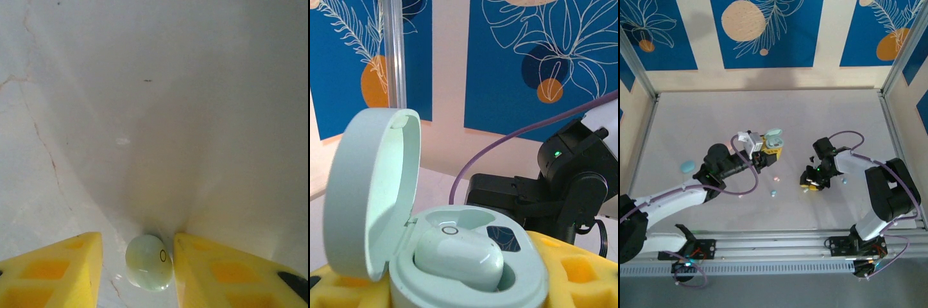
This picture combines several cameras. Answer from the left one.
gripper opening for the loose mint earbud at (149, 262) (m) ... 0.017
